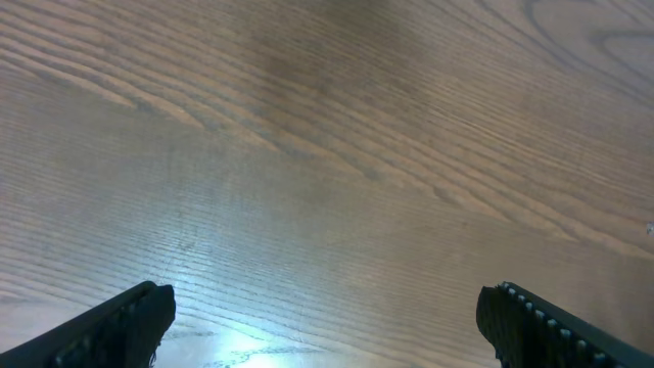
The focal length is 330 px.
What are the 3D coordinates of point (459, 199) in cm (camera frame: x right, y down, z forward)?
(14.3, 1.7, 36.5)

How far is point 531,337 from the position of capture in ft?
0.258

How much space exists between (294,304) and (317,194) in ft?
0.363

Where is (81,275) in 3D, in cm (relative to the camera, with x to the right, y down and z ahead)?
(-21.7, 8.0, 28.7)

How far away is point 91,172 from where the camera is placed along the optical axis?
0.940 feet

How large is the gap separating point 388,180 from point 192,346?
0.248 meters

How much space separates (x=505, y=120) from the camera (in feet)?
1.232

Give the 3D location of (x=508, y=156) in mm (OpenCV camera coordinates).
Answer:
(204, -31, 377)

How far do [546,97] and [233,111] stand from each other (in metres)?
0.355

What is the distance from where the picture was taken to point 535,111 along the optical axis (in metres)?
0.384

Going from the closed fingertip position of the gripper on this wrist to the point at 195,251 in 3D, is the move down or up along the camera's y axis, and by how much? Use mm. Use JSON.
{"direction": "down", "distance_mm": 29}

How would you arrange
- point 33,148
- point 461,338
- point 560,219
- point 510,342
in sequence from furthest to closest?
point 560,219 > point 461,338 > point 33,148 > point 510,342

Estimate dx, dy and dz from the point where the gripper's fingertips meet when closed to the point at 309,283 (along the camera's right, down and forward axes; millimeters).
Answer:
(-19, 65, 236)

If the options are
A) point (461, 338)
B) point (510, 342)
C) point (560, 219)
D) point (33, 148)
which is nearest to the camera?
point (510, 342)

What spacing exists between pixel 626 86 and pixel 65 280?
0.649 m

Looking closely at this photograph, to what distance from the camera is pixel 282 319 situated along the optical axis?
0.326 meters

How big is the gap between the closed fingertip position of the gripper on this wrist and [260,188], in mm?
234

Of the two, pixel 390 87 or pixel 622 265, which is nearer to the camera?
pixel 390 87

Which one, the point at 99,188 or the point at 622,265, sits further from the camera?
the point at 622,265

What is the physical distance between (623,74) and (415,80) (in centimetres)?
28.6

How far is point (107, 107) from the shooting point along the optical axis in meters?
0.288

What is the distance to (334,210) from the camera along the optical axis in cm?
33.5

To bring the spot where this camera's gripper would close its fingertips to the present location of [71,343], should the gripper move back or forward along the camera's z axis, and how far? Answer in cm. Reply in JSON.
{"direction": "back", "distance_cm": 3.3}

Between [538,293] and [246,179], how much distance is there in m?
0.361

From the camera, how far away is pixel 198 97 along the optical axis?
30.4cm

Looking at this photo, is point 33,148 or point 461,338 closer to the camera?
point 33,148

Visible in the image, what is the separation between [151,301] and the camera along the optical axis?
0.090 m
